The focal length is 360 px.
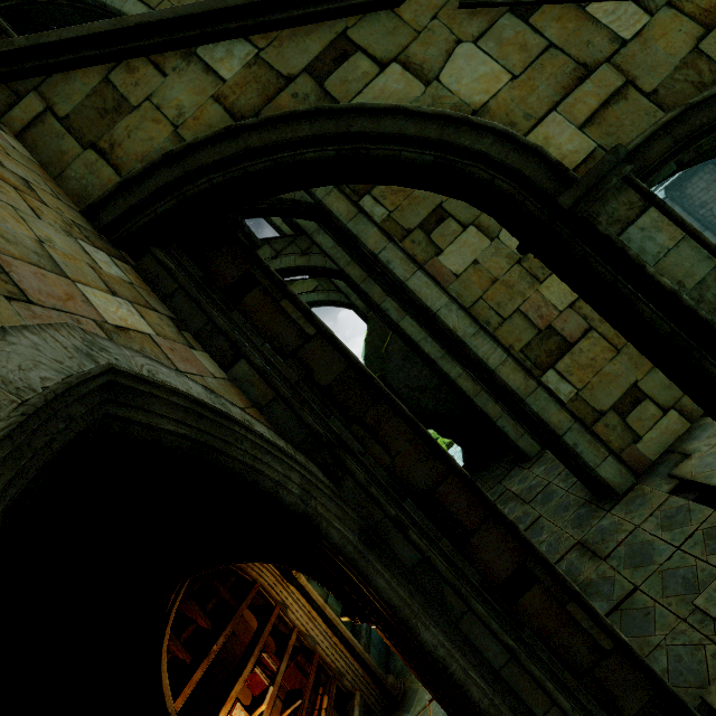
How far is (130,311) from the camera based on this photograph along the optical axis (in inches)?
108

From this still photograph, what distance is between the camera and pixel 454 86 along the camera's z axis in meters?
3.55

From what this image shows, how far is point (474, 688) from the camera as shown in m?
2.84

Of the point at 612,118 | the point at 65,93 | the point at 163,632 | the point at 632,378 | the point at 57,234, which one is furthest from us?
the point at 632,378

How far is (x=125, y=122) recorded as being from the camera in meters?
3.78

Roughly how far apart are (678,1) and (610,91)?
1143mm

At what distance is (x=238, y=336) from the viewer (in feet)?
11.5

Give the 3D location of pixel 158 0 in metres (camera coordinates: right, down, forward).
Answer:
(-4.97, -8.90, 8.91)

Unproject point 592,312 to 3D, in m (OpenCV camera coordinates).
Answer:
(4.80, -0.93, 7.32)

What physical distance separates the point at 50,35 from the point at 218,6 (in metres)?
1.81

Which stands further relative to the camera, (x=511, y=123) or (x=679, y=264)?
(x=511, y=123)

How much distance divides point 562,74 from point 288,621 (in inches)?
364

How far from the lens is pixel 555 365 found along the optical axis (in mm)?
7266

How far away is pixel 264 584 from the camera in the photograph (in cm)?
707

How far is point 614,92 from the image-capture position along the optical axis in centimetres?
342

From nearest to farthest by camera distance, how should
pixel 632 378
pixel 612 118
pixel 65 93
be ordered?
pixel 612 118, pixel 65 93, pixel 632 378

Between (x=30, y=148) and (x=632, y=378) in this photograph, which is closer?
(x=30, y=148)

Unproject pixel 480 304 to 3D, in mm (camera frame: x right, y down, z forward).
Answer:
(2569, -1114, 7508)

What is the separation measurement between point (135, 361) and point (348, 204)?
269 inches

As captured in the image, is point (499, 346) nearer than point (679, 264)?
No

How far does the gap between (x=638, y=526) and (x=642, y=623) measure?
1727 millimetres

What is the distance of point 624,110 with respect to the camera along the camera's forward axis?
340cm

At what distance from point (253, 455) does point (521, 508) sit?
28.9ft
